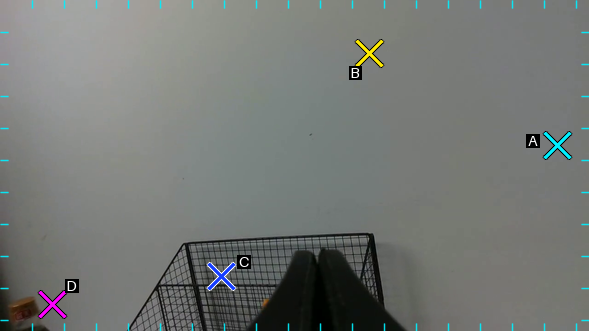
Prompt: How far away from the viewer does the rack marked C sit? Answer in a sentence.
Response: The camera is separated from the rack marked C by 707mm.

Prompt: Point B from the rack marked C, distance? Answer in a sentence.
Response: The direct distance between point B and the rack marked C works out to 434mm.

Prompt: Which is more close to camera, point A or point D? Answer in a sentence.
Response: The nearer to the camera, of point A and point D, is point A.

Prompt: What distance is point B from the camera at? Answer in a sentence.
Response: Along the camera's viewing axis, point B is 522mm out.

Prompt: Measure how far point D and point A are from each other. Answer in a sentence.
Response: distance from point D to point A is roughly 1026mm

